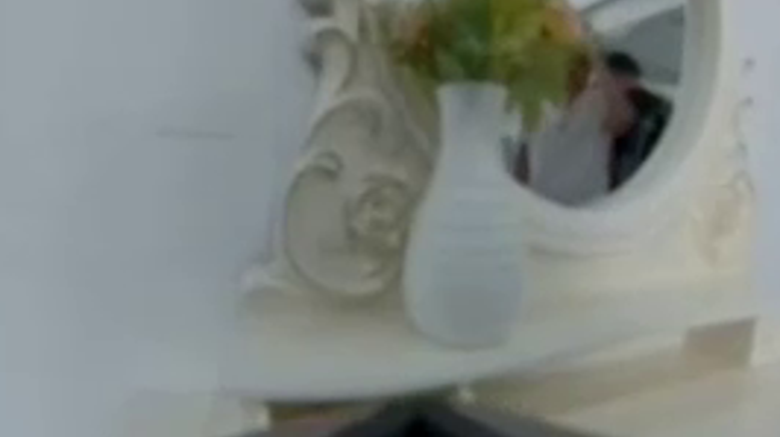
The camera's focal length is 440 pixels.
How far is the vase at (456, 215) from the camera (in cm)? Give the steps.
True size ≈ 7.6 cm
Edge pixels: (417, 215), (520, 215)
Size in the image = 520 − 417 = 103 px
Depth = focal length × true size ÷ size in the image = 440 × 7.6 ÷ 103 = 32.5 cm
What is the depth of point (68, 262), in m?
0.350
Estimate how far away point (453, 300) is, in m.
0.313
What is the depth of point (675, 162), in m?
0.524
